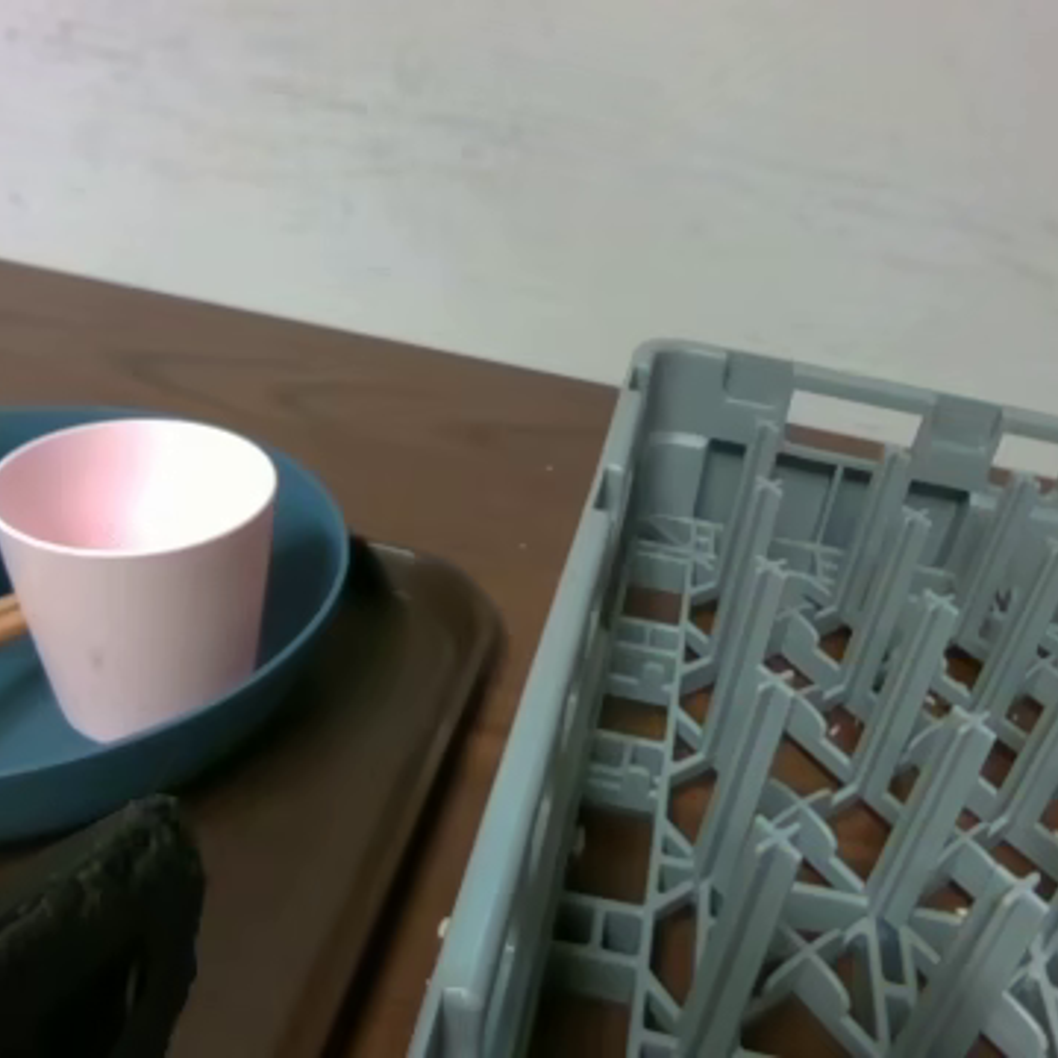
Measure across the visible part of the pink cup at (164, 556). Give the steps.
Actual span ≈ 6.9 cm
Endpoints: (24, 608), (273, 517)
Span in the image = √((273 - 24)² + (608 - 517)²) = 265 px
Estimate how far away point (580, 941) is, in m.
0.26
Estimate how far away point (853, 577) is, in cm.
41.4
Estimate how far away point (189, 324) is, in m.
0.59
